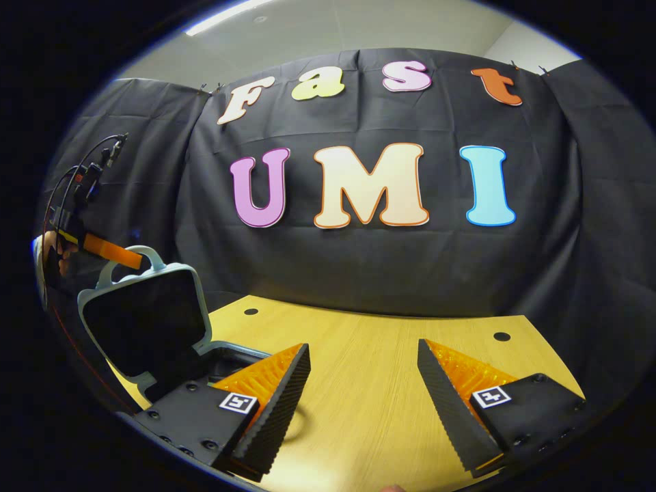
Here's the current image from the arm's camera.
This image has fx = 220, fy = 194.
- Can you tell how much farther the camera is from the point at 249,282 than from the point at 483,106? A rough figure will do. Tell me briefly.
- 40 cm more distance.
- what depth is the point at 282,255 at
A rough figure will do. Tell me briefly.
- It's roughly 77 cm from the lens.
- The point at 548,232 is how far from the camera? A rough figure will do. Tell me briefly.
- It's 46 cm away.
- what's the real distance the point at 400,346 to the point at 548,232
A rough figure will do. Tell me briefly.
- Close to 68 cm.
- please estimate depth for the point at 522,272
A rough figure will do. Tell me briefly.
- Maybe 51 cm.
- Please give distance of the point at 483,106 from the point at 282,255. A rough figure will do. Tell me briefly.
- Just about 100 cm.
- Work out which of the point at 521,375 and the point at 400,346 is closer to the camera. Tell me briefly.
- That would be the point at 521,375.
